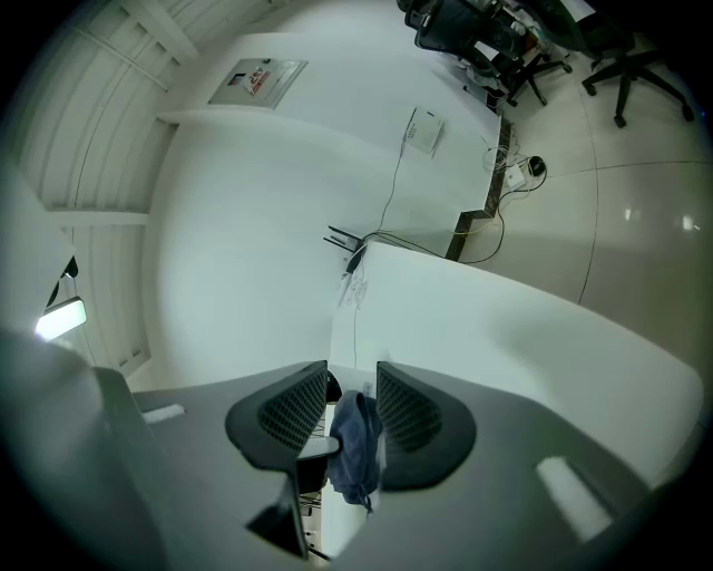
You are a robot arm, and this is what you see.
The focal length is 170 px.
Operator: the spot at (466, 205) or the spot at (441, 367) nearer to camera
Robot: The spot at (441, 367) is in front.
Operator: Tell me if the spot at (467, 241) is nearer to the camera than 1700 millimeters.
Robot: yes
Operator: Please report the distance between the lens and the spot at (310, 394).
Robot: Looks like 89 millimeters.
Operator: Please compare the spot at (251, 352) and the spot at (435, 317) and say which is nearer to the camera.
Robot: The spot at (435, 317) is nearer the lens.
Operator: How far are the spot at (467, 241) and the spot at (466, 205) from each other?
Robot: I get 285 millimeters.
